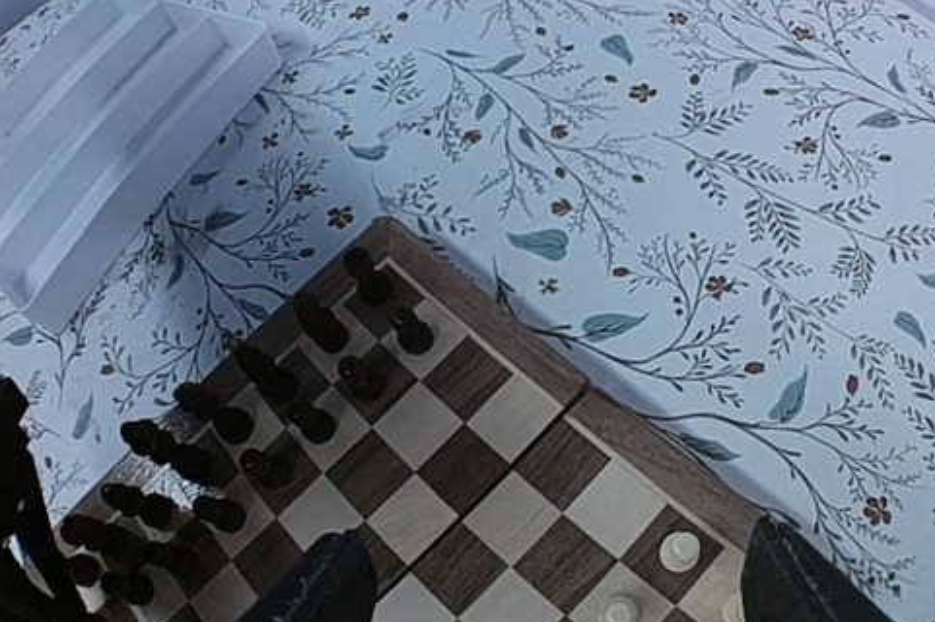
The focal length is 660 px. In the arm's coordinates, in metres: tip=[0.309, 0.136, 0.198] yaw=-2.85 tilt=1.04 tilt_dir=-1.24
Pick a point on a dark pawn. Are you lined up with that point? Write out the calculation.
Dark pawn: pixel (376, 288)
Spot straight below the gripper: (585, 599)
Offset right in the image ≈ -0.095 m
Offset up in the image ≈ 0.140 m
Image right, in the arm's axes = (cos(yaw), sin(yaw)) = (cos(-2.85), sin(-2.85)) = (-0.958, -0.287)
Image up, in the arm's axes = (-sin(yaw), cos(yaw)) = (0.287, -0.958)
Move = offset right × image right + offset up × image up = -0.095 × (-0.958, -0.287) + 0.140 × (0.287, -0.958) = (0.131, -0.107) m
Goal = tip + move = (0.309, 0.136) + (0.131, -0.107) = (0.440, 0.029) m
Length of the move = √(0.131² + (-0.107)²) = 0.169 m
Lined up (within 0.02 m)? 0.169 ≥ 0.02, so no
